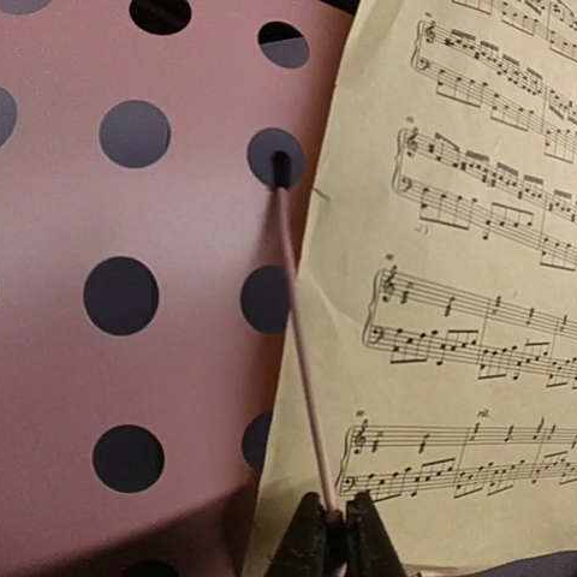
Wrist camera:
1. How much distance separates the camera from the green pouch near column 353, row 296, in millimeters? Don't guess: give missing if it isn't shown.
missing
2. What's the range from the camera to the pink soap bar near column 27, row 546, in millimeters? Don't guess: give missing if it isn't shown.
missing
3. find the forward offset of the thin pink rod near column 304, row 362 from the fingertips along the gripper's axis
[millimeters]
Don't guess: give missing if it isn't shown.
About 30 mm along the axis.
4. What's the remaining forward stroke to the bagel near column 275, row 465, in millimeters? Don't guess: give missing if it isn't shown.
missing
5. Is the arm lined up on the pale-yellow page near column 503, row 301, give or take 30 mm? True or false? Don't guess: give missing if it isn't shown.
false
